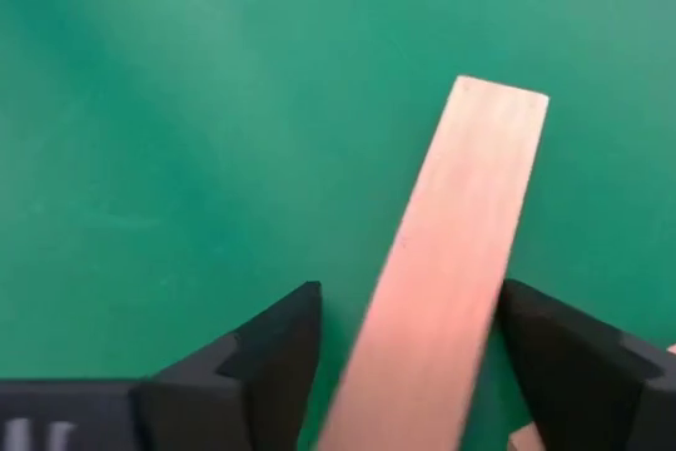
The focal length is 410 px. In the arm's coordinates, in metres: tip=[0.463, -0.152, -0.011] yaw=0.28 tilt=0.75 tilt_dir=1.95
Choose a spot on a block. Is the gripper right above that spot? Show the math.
Block: pixel (450, 264)
Spot straight below the gripper: (409, 296)
Gap right in the image ≈ 0.009 m
Gap up in the image ≈ 0.002 m
Image right, in the arm's axes = (cos(yaw), sin(yaw)) = (cos(0.28), sin(0.28)) = (0.961, 0.276)
Image up, in the arm's axes = (-sin(yaw), cos(yaw)) = (-0.276, 0.961)
Move = gap right × image right + gap up × image up = 0.009 × (0.961, 0.276) + 0.002 × (-0.276, 0.961) = (0.008, 0.004) m
Goal = tip + move = (0.463, -0.152) + (0.008, 0.004) = (0.471, -0.148) m
Distance to move = √(0.008² + 0.004²) = 0.009 m
Lined up (within 0.02 m)? 0.009 < 0.02, so yes
